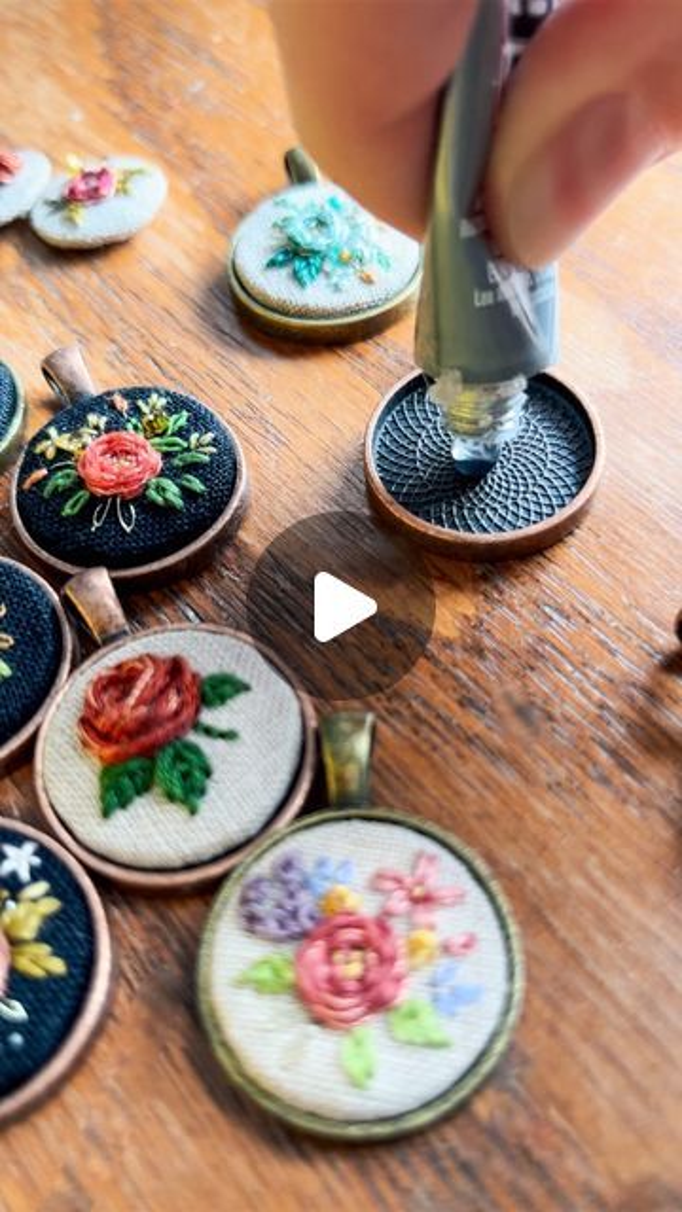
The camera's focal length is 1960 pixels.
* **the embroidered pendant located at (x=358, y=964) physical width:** 3.1cm
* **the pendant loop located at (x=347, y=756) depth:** 19.8cm
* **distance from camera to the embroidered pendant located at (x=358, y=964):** 18.7cm
